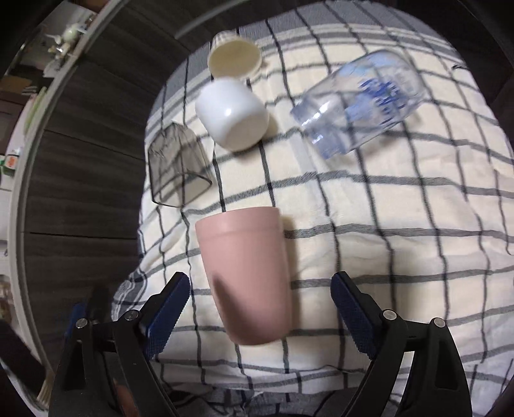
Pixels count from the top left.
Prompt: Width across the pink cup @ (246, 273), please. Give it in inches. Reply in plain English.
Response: 2.6 inches or so.

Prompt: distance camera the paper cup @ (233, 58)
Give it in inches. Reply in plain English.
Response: I'd say 7.7 inches.

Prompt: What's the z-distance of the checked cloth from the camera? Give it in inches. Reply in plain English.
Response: Estimated at 6.0 inches.

